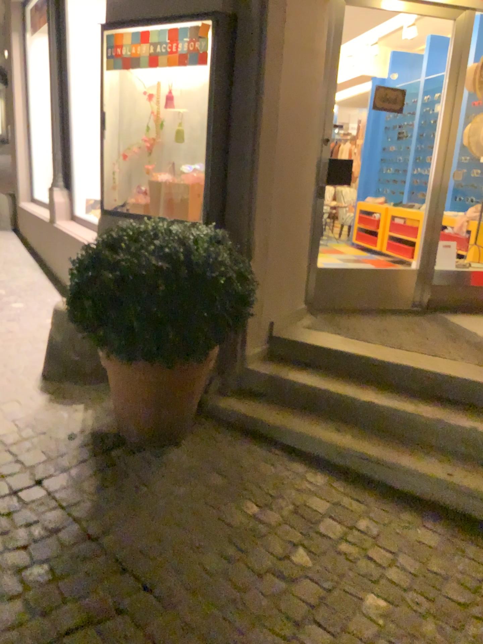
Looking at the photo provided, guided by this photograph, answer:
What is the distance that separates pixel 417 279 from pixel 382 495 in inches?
82.6

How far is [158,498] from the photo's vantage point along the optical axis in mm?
2150

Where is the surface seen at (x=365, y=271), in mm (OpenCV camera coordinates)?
(919, -320, 3990)

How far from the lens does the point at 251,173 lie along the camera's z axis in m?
2.68

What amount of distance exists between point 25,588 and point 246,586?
0.69 meters

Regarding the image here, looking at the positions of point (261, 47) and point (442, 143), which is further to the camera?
point (442, 143)

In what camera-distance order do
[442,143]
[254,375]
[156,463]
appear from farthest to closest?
[442,143] > [254,375] > [156,463]

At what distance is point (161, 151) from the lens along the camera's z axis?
2898mm

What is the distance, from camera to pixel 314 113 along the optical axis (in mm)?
3012

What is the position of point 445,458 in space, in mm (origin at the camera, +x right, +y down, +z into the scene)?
(911, 636, 2400)

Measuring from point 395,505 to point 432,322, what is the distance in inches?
70.2

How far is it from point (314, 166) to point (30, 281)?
2.80 m

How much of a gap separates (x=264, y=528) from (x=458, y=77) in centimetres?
328

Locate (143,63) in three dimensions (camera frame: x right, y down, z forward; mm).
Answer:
(-490, -1270, 2717)

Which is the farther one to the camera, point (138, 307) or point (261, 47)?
point (261, 47)

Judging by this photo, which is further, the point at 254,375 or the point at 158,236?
the point at 254,375

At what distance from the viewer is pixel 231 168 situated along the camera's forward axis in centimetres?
266

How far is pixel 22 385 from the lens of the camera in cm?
301

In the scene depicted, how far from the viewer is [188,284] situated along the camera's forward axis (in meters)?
2.11

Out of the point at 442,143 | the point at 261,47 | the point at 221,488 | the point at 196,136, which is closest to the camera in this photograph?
the point at 221,488

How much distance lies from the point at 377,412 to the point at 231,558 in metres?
1.12

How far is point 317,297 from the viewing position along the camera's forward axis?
12.6 feet

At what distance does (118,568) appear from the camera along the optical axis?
1.77 metres
